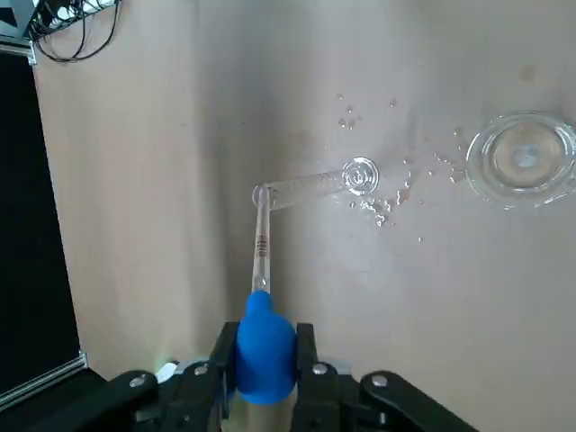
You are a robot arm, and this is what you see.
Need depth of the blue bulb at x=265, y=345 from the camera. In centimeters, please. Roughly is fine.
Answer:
Roughly 13 cm
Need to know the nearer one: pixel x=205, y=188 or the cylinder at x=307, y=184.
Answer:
The cylinder at x=307, y=184
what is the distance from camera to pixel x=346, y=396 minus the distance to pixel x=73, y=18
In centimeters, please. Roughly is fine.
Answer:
Roughly -86 cm
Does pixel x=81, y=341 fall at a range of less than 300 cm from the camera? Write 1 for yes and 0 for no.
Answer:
1
